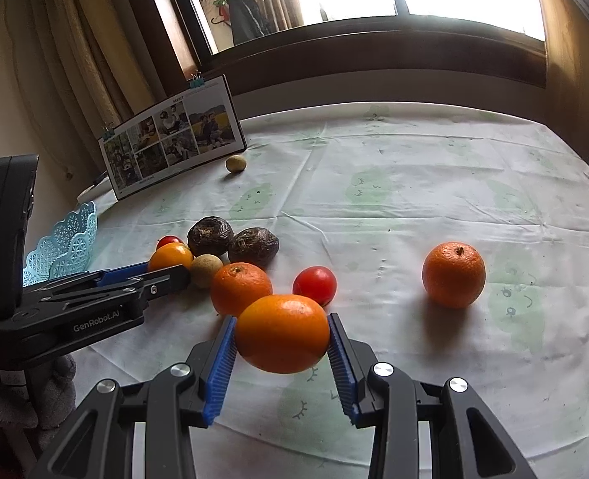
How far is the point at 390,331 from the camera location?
131mm

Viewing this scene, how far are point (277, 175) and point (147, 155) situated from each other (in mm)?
285

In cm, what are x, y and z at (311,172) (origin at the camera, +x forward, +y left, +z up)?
(28.9, -2.0, 7.7)

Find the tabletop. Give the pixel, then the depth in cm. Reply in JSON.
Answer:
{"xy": [410, 187], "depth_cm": 22.6}

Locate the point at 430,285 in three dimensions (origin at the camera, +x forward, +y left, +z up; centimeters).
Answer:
(12.8, -7.6, -2.4)

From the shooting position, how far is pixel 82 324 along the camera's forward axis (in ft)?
0.271

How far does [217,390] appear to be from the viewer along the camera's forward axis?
71 millimetres

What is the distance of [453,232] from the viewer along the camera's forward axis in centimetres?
17.2

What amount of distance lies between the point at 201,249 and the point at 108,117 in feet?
2.847

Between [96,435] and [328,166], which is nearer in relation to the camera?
[96,435]

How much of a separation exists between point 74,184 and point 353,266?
44.23 inches

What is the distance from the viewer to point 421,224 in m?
0.187

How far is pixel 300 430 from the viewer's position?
10.2cm

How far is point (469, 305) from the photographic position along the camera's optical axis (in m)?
0.127

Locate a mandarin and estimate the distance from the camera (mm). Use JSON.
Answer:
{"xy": [454, 273], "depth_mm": 116}

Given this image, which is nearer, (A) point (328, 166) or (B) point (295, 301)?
(B) point (295, 301)

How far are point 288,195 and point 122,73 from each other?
857 millimetres

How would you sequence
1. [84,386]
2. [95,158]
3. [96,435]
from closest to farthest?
[96,435], [84,386], [95,158]

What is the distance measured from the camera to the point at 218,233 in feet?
0.676
